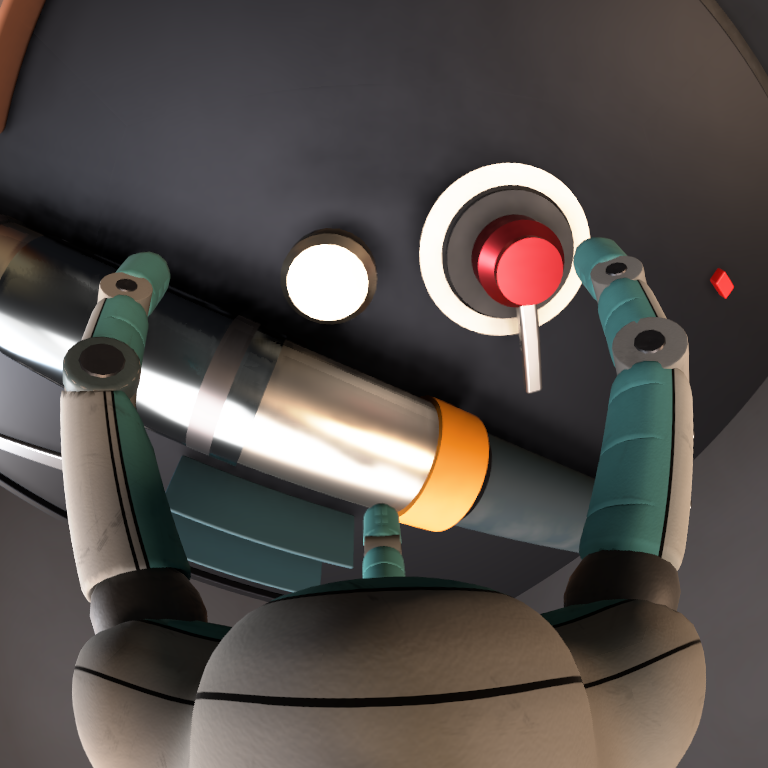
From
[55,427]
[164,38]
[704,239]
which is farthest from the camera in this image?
[55,427]

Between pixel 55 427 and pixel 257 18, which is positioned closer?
pixel 257 18

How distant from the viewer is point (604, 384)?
0.349m

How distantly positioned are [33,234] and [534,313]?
386mm

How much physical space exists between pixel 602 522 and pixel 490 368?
28.2 cm

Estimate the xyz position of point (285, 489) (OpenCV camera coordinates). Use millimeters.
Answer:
(-114, 123, 422)

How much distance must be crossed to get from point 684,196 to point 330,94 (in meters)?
0.303

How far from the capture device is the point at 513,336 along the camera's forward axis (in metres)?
0.315

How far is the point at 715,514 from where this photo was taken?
3.507 ft

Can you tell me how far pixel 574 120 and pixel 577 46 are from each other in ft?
0.203

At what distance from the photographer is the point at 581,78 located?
7.40 inches

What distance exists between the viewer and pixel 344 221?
256mm

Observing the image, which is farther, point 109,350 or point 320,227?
point 320,227

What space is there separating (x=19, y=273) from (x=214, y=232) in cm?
15.4

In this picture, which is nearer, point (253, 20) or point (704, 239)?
point (253, 20)

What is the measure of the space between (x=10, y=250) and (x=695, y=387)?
687mm

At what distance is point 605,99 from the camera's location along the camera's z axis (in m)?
0.195

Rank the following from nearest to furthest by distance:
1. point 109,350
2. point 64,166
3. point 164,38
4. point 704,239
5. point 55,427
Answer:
point 109,350 < point 164,38 < point 64,166 < point 704,239 < point 55,427

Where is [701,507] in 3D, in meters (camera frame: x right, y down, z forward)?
(1.322, 0.514, 1.144)

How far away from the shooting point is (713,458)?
117.3 cm

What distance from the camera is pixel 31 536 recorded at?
1.297 m

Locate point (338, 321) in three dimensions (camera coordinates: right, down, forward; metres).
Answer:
(-0.033, -0.045, 0.271)

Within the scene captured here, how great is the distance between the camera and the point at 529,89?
19.8 cm
